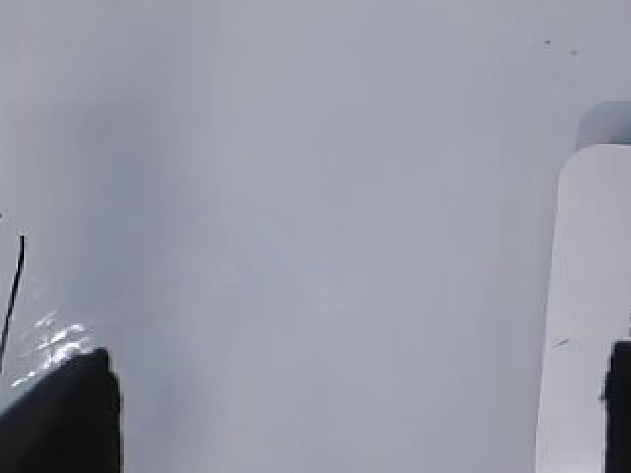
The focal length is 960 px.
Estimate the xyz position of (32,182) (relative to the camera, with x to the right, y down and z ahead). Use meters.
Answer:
(-0.129, -0.025, 0.451)

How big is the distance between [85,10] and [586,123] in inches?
9.13

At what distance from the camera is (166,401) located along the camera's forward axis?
424mm

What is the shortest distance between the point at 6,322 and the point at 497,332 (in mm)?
223

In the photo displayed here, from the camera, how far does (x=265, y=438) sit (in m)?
0.409

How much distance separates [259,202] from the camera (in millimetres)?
416

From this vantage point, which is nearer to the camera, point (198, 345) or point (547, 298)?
point (547, 298)

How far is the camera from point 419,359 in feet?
1.283

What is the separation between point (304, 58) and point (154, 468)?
0.616 ft

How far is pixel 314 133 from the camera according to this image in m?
0.410

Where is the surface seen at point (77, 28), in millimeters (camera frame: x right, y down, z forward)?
(-109, -96, 449)

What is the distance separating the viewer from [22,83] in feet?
1.496

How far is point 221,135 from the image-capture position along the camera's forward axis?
1.390 feet

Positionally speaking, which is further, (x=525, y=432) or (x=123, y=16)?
(x=123, y=16)

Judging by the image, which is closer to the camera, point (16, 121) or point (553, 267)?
point (553, 267)

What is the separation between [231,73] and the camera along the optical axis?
42.4 centimetres

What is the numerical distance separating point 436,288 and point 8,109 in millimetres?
218

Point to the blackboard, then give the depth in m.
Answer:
(322, 26), 0.412 m
